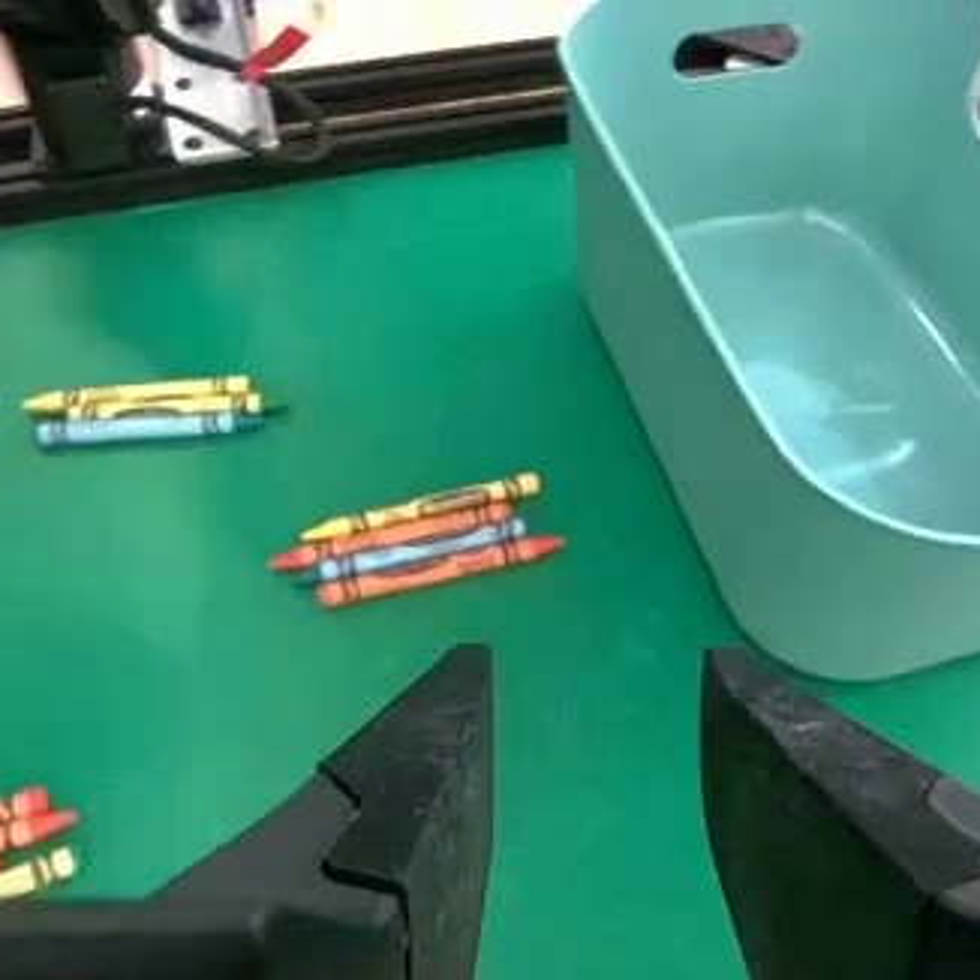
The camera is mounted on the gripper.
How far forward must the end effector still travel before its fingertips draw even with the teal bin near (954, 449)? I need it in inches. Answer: 11.7 inches
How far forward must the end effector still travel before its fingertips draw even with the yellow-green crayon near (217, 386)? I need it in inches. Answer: 12.2 inches
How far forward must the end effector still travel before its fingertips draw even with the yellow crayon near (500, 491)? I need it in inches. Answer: 10.6 inches
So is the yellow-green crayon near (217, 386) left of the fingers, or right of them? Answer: Left
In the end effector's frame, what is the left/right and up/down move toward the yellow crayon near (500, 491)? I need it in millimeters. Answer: 18 millimeters to the left, 64 millimeters down
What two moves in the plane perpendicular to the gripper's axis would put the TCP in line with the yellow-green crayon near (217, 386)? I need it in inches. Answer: 5.4 inches to the left, 1.2 inches down
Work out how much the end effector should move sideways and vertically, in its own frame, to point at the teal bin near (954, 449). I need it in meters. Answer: 0.169 meters to the right, 0.053 meters down
